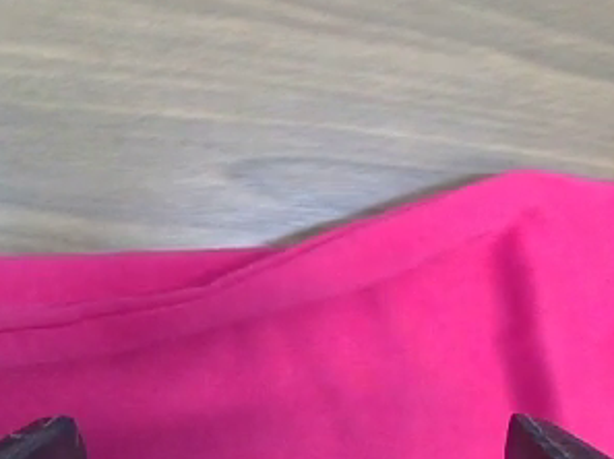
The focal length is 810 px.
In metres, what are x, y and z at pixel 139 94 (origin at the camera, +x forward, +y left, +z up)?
(0.193, 0.038, 0.031)

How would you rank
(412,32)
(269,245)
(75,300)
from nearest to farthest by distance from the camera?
(75,300)
(269,245)
(412,32)

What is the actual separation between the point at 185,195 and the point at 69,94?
3.4 centimetres

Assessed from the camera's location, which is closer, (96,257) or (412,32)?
(96,257)

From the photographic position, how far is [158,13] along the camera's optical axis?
0.196 m

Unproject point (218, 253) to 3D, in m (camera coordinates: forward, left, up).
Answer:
(0.194, 0.021, -0.006)

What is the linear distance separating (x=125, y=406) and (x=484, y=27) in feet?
0.460

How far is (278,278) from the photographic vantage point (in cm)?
19.6

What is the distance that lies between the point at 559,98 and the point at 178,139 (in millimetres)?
113

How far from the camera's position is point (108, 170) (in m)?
0.188

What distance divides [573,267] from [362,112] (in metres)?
0.076

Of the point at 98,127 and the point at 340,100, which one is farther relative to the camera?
the point at 340,100

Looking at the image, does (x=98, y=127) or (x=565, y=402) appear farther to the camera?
(x=565, y=402)

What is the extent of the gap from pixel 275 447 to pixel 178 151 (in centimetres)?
7.4

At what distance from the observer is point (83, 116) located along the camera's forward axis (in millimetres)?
187

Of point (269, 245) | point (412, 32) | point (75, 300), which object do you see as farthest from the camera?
point (412, 32)

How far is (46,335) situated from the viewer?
0.177 metres

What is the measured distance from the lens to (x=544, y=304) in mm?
222

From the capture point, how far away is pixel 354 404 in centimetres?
20.2

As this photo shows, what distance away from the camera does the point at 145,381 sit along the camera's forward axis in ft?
0.604

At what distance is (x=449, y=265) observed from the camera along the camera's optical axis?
0.703ft

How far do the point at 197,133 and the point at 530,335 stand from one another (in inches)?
4.12

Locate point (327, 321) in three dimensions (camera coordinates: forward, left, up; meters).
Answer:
(0.200, -0.005, -0.023)
